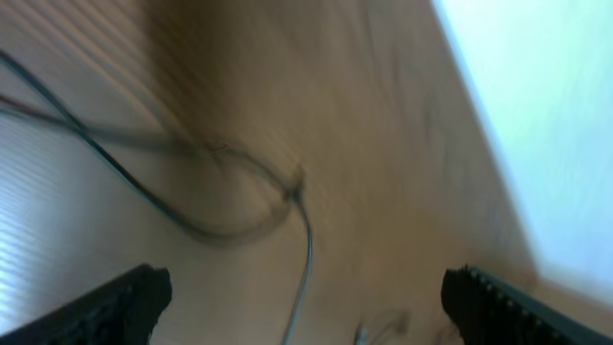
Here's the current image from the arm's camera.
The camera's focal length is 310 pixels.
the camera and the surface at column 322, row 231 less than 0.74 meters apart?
yep
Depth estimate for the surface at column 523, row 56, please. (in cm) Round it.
approx. 40 centimeters
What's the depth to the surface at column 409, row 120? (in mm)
approx. 445 millimeters
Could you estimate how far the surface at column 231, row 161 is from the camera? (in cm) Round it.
approx. 30 centimeters
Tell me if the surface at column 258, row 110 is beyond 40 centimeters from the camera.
nope
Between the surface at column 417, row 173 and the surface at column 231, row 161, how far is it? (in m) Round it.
approx. 0.31 meters
